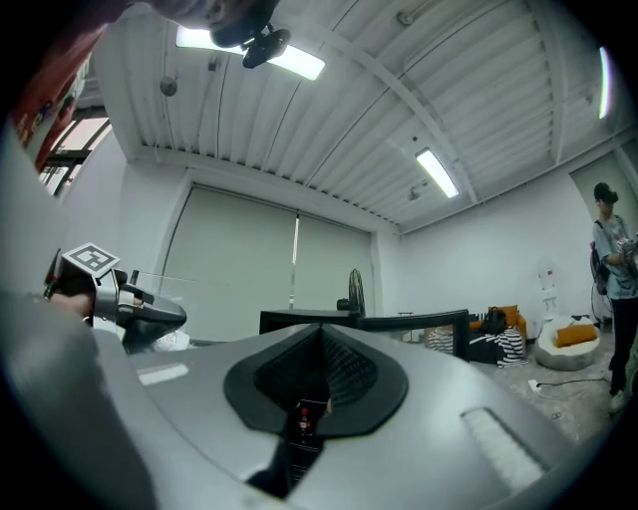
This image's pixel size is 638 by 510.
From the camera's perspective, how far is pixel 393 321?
1.240ft

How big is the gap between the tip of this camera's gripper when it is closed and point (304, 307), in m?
2.181

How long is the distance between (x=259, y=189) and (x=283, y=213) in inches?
20.44

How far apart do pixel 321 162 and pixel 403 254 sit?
2711 mm

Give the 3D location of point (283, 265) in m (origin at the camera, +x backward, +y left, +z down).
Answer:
(-2.125, 0.539, 0.198)

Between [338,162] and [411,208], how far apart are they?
183.0cm

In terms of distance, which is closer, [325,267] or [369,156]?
[369,156]

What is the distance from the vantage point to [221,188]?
1896 mm

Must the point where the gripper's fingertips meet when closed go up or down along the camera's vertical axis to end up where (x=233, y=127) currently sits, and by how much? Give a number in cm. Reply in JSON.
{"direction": "up", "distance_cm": 148.7}

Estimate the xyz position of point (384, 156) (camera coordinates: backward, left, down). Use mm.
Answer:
(-1694, -826, -1241)

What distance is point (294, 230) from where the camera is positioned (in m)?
2.348

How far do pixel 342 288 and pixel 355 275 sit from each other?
1.159 meters

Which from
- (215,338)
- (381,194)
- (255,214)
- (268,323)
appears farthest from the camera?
(381,194)

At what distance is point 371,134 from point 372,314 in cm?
290.3

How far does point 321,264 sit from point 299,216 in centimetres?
87.1

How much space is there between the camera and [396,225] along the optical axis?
338.5 cm

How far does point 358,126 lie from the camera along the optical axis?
52.55 inches

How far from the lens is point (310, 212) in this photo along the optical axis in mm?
2557

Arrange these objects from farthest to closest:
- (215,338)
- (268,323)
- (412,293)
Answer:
(412,293), (215,338), (268,323)

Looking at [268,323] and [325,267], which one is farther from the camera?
[325,267]

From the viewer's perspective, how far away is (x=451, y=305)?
220.4 centimetres

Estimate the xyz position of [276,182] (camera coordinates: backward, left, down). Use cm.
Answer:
(-207.5, 65.9, -102.5)

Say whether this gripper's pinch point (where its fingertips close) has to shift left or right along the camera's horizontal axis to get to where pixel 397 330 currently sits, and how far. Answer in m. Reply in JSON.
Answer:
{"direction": "right", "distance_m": 0.222}

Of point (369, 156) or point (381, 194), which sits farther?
point (381, 194)

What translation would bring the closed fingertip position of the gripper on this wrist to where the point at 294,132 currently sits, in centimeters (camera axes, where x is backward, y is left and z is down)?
(-134.6, 29.7, -141.7)

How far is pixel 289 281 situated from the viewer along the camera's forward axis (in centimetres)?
211.1

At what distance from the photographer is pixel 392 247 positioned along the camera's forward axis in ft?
10.323
